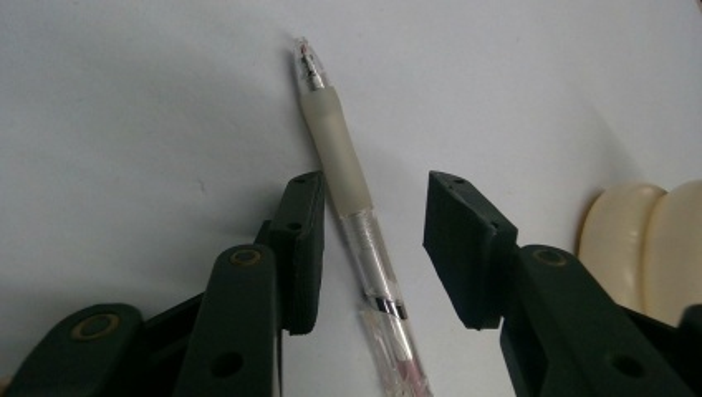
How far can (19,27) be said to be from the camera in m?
0.073

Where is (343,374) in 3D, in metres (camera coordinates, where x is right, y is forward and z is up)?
(-0.002, 0.121, -0.060)

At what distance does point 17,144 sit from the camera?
73mm

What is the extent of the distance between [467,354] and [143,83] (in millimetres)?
160

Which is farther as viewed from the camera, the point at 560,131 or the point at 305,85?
the point at 560,131

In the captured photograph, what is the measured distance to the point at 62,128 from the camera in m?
0.077

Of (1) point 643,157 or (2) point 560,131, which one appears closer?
(2) point 560,131

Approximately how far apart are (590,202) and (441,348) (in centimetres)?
15.4

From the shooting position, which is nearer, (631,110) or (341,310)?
(341,310)

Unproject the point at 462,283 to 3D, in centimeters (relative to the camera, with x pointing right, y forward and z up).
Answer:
(2.5, 8.0, -1.9)

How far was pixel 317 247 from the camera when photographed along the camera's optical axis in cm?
8.2

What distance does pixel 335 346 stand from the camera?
0.118 m

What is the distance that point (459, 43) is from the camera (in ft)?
0.508

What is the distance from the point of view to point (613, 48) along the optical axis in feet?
0.815

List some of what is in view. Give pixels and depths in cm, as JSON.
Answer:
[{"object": "pale rubber grip", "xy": [351, 205], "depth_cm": 11.3}]

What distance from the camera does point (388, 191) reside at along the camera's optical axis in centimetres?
13.1

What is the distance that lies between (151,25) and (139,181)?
0.125 ft

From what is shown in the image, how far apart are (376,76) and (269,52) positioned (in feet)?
0.134
